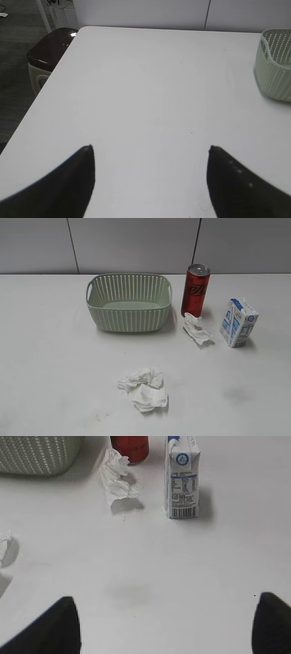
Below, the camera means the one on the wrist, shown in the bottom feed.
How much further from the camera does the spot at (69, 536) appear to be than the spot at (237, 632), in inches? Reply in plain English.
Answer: The extra depth of the spot at (69, 536) over the spot at (237, 632) is 3.9 inches.
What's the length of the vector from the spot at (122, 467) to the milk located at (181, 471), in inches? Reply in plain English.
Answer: A straight line from the spot at (122, 467) to the milk located at (181, 471) would be 4.7 inches long.
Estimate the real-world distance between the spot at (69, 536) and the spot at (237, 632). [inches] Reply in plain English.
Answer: The distance of the spot at (69, 536) from the spot at (237, 632) is about 9.4 inches.
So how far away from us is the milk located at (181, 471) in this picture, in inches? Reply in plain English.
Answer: The camera is separated from the milk located at (181, 471) by 15.6 inches.
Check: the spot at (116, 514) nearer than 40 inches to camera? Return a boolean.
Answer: True
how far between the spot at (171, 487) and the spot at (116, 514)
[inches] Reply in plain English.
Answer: Measured point to point, the spot at (171, 487) and the spot at (116, 514) are 3.7 inches apart.
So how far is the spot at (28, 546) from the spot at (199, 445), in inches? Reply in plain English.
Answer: A string stretched from the spot at (28, 546) to the spot at (199, 445) would measure 11.9 inches.
